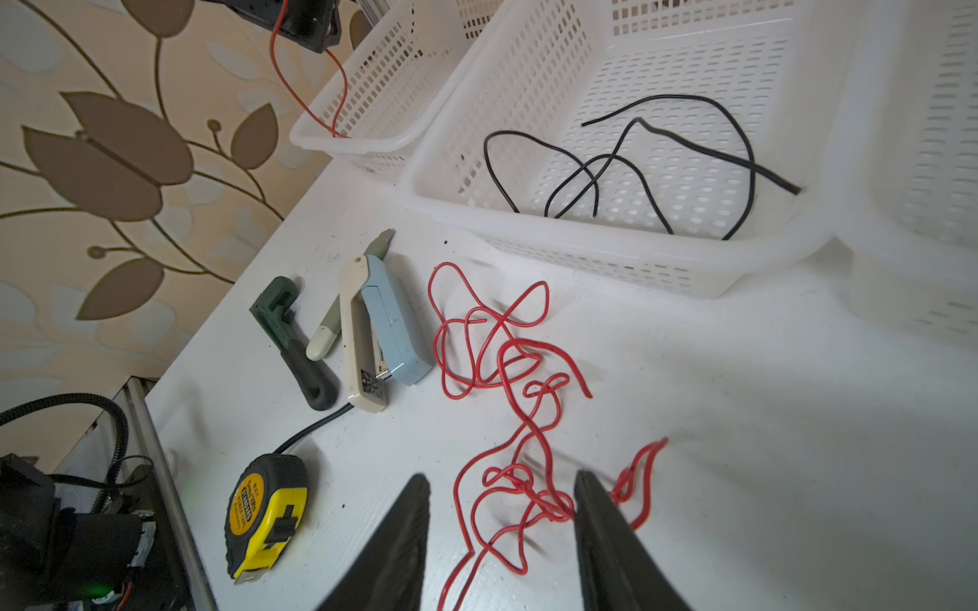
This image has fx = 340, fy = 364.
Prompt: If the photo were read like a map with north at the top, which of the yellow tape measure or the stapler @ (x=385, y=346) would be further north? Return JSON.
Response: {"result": "the stapler"}

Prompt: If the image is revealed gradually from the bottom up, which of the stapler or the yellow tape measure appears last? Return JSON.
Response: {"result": "the stapler"}

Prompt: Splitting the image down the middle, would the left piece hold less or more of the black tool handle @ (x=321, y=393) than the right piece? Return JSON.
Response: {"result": "more"}

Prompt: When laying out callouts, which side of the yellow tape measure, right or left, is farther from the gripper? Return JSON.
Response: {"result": "left"}

